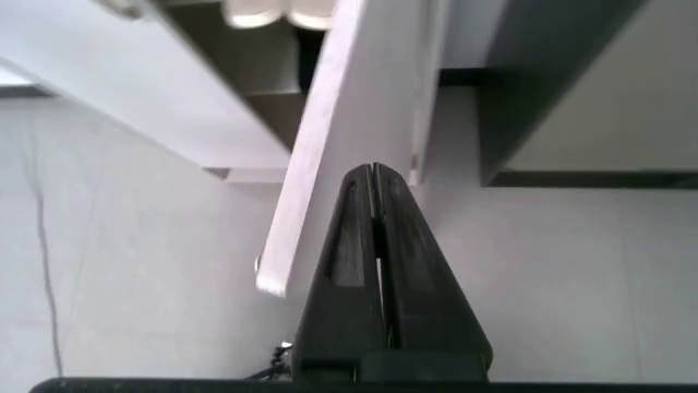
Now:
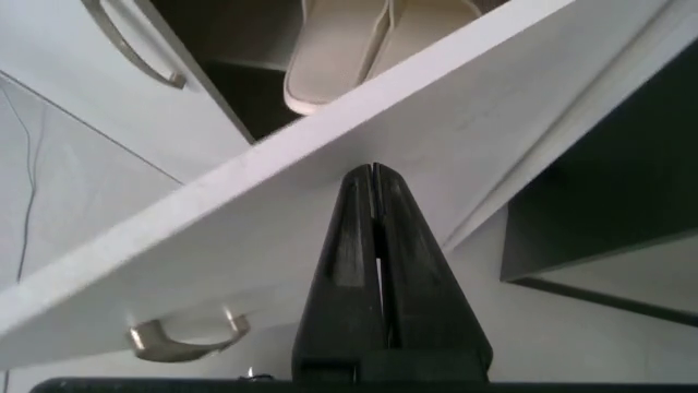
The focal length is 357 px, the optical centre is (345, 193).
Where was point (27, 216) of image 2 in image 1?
[45, 220]
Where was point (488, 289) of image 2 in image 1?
[471, 196]
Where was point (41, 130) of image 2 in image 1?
[38, 140]
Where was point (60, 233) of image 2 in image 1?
[78, 228]
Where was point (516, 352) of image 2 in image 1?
[505, 245]
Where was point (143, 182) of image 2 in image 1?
[142, 168]
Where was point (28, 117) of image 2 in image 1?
[22, 130]
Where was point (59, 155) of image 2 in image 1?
[59, 160]
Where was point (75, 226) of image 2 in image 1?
[90, 219]
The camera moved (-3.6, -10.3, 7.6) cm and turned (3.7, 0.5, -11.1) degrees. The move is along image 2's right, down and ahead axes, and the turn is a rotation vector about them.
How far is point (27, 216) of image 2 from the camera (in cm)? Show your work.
Same point in image 1: (45, 220)
Lens distortion: small
Corrected for the turn = (45, 220) rotated by (-3.7, -0.5, 11.1) degrees = (37, 184)
Parallax in y = 184 - 216 = -32 px
Pixels from centre = 184 - 193 = -9 px
Depth = (focal length × move down - pixels from centre × move ahead) / parallax = (357 × (-10.3) - (-9) × 7.6) / (-32) = (-3677.1 - (-68.4)) / (-32) = -3608.7 / (-32) = 112.8 cm
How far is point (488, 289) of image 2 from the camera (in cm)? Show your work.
Same point in image 1: (471, 196)
Lens distortion: small
Corrected for the turn = (471, 196) rotated by (-3.7, -0.5, 11.1) degrees = (463, 243)
Parallax in y = 243 - 289 = -46 px
Pixels from centre = 243 - 193 = 50 px
Depth = (focal length × move down - pixels from centre × move ahead) / parallax = (357 × (-10.3) - 50 × 7.6) / (-46) = (-3677.1 - 380) / (-46) = -4057.1 / (-46) = 88.2 cm
